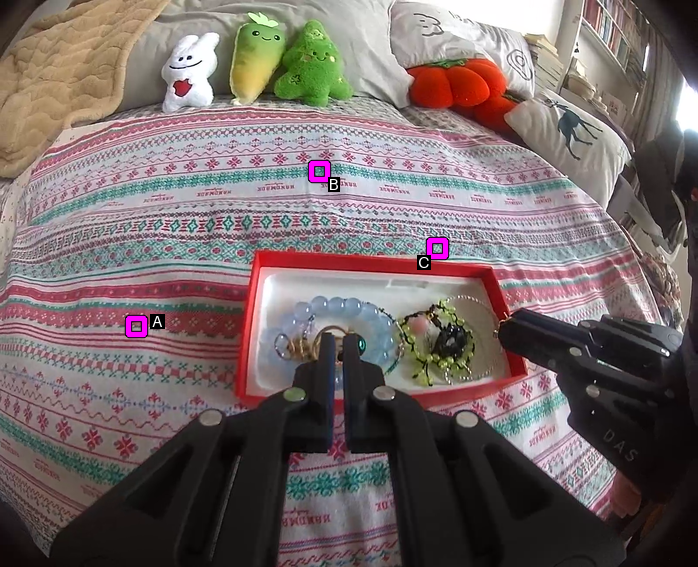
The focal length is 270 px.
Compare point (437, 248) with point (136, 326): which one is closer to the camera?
Point (136, 326).
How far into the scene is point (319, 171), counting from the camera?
298 mm.
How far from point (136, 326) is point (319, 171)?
249 mm.
